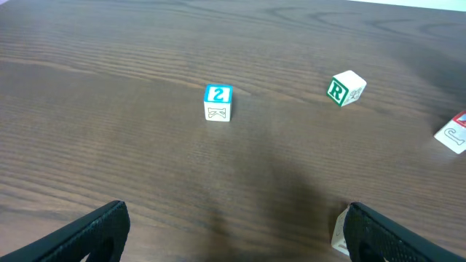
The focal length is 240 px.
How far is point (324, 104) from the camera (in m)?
0.303
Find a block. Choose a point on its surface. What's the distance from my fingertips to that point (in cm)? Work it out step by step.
Where the fingertips would meet: pixel (232, 214), depth ≈ 9.5 cm
Block: pixel (346, 86), depth ≈ 28.1 cm
Forward = object depth - fingertip depth = 28.1 - 9.5 = 18.6 cm
Right of the fingertips ≈ 13.5 cm
Down from the fingertips ≈ -8.7 cm
Total distance = √(forward² + right² + down²) = √(18.6² + 13.5² + (-8.7)²) = 24.6 cm
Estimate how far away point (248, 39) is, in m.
0.394
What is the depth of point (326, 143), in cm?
26.4
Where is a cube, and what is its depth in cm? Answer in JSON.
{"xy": [450, 135], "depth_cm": 26.4}
